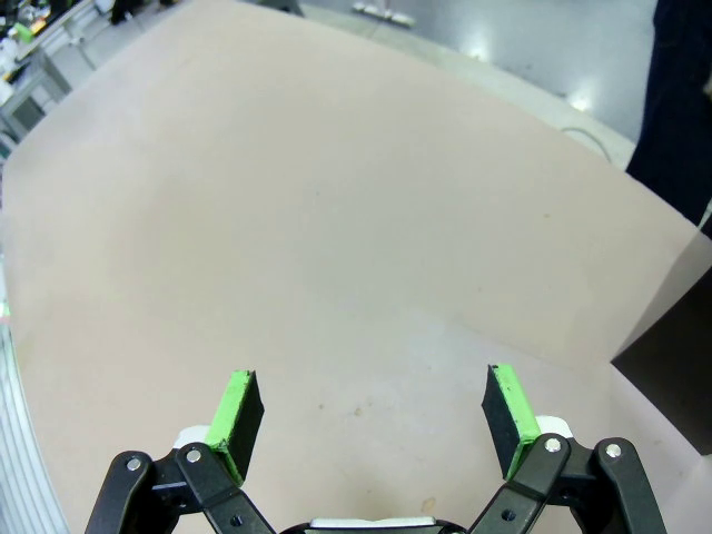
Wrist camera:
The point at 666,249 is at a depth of 26.5 centimetres.
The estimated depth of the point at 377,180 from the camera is 35.6 centimetres.
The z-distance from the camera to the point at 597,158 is 31.8 centimetres.
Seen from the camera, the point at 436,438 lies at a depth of 24.8 centimetres.
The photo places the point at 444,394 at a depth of 26.1 centimetres.
